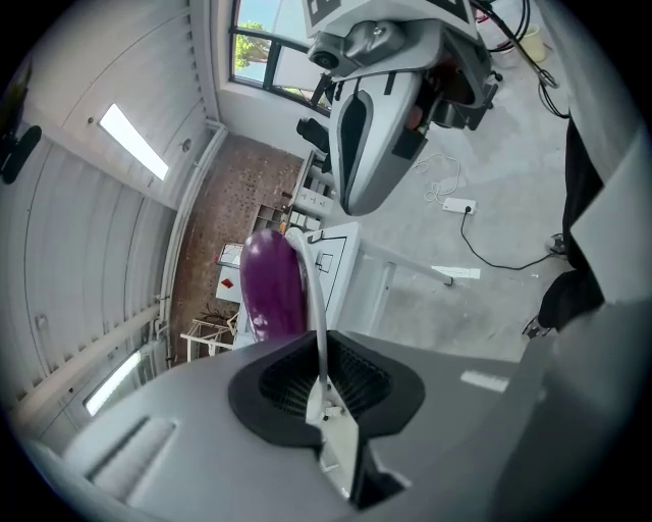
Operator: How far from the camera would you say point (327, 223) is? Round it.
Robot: ~2.8 m
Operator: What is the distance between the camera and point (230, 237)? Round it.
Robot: ~2.6 m
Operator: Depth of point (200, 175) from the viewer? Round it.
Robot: ~2.1 m
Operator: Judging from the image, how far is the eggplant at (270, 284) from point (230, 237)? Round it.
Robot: ~3.0 m
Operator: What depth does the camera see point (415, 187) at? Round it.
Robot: ~1.2 m
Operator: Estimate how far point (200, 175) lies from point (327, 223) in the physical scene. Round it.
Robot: ~2.6 m
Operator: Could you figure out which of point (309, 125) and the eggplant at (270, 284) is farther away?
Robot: Point (309, 125)
